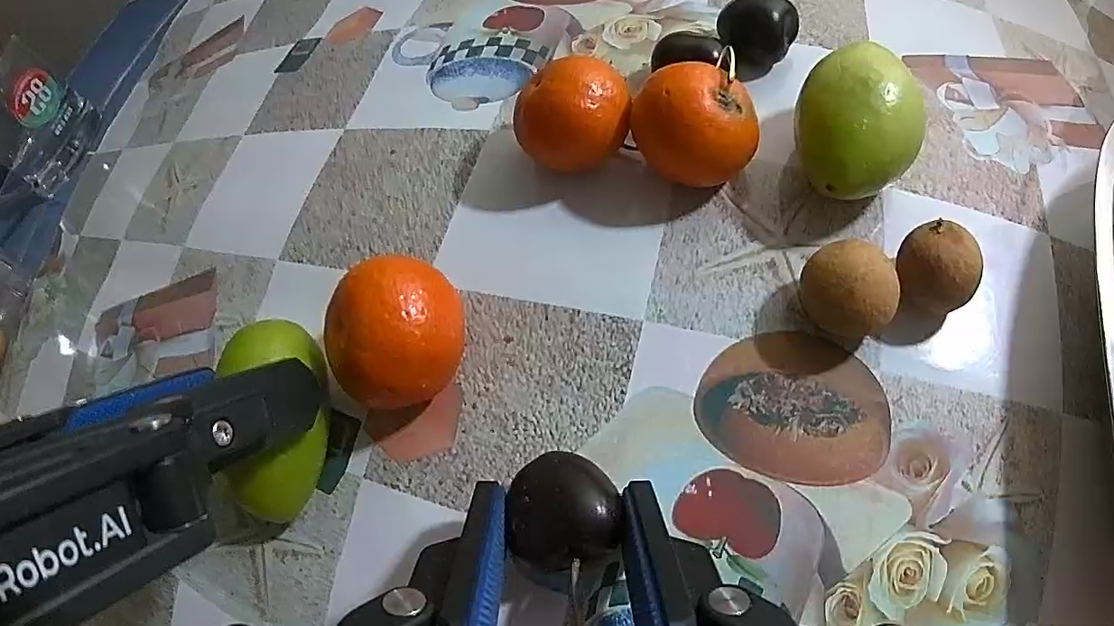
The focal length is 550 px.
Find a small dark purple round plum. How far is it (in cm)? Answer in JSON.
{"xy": [564, 520], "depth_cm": 11.0}
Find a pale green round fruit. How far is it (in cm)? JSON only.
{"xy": [859, 120], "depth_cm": 11.8}
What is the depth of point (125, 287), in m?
0.203
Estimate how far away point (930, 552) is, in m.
0.110
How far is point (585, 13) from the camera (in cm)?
19.0
